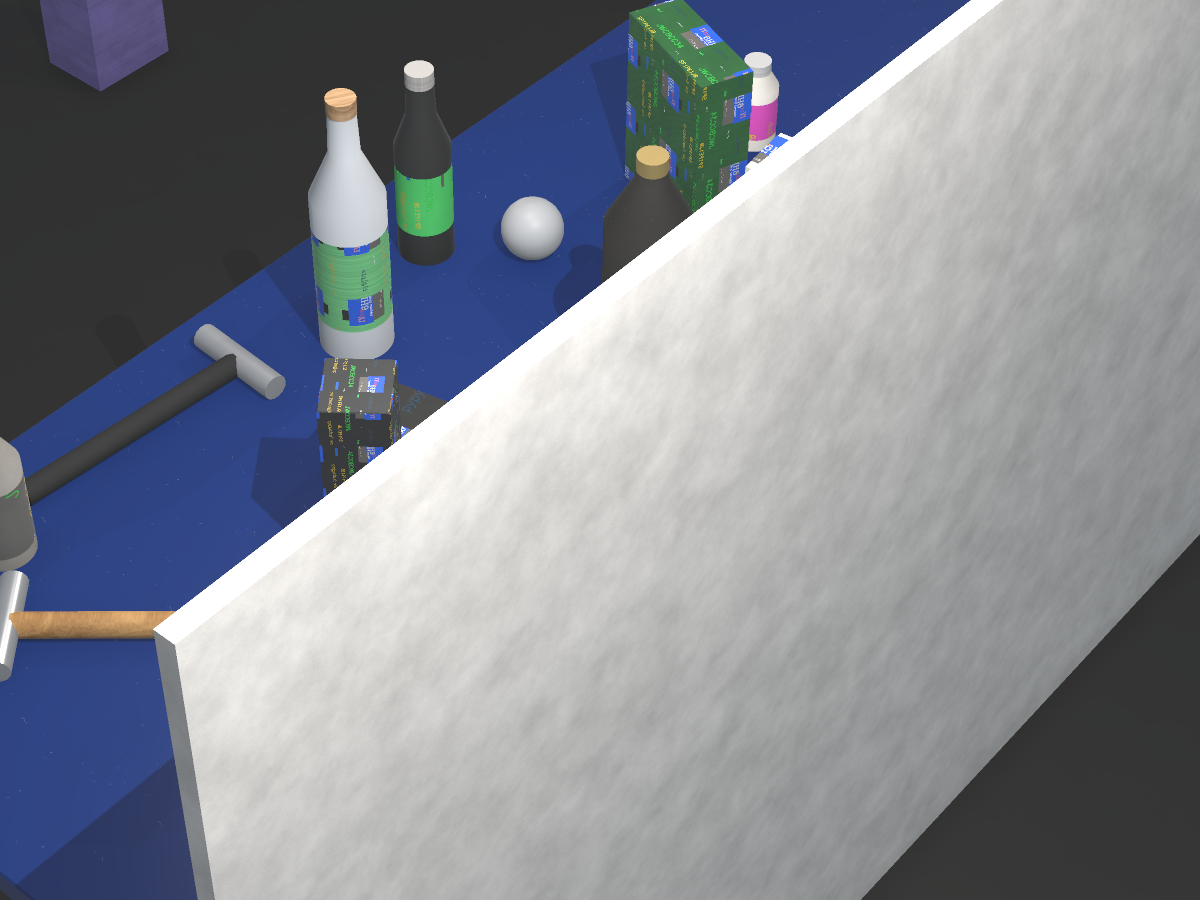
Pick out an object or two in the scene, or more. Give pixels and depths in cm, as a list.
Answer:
- bottle [350,241]: 242.3 cm

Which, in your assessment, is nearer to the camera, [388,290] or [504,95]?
[388,290]

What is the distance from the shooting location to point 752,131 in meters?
2.771

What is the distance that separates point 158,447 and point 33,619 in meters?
0.261

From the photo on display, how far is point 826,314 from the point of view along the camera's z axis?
6.939 feet

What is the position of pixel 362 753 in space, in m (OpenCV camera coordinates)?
(-0.174, 0.222, 1.834)

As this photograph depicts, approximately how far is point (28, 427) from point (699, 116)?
1377mm

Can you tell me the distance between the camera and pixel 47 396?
3575 millimetres

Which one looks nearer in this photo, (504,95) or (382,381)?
(382,381)

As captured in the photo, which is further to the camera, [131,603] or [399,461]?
[131,603]

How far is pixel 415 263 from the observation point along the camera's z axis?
2.642 meters

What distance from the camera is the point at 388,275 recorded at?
248.9 cm

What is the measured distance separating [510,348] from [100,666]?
0.558 meters

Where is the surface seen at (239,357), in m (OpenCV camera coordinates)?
(-0.359, -0.092, 2.497)

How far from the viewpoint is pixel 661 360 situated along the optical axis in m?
1.916

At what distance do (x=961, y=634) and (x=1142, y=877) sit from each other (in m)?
0.441

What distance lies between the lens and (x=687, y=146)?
258.8 centimetres

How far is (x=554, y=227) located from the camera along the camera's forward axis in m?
2.613
